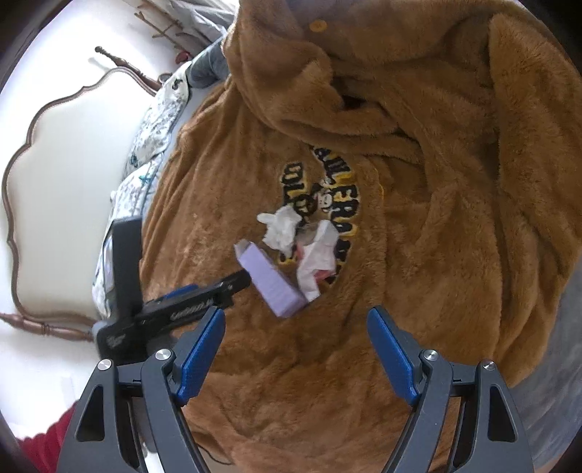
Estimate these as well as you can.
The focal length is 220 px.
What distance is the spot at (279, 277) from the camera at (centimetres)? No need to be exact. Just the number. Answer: 28
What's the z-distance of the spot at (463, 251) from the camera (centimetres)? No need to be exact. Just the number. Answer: 19
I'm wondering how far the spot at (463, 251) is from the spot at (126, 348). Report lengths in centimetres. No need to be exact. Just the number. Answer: 32
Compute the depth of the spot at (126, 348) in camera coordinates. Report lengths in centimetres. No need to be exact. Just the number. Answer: 12
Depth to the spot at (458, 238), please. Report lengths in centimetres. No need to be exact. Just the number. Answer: 20
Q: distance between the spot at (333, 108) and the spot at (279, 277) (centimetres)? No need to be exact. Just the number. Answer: 22
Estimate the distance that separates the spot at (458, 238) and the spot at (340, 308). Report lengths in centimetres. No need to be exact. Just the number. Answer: 16
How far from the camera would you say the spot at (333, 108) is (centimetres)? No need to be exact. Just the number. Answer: 23
